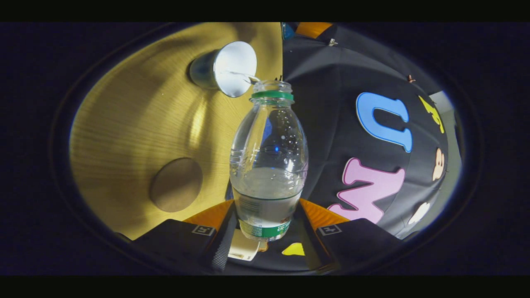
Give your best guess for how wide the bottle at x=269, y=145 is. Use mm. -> 62 millimeters
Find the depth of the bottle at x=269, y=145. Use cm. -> 9.1 centimeters
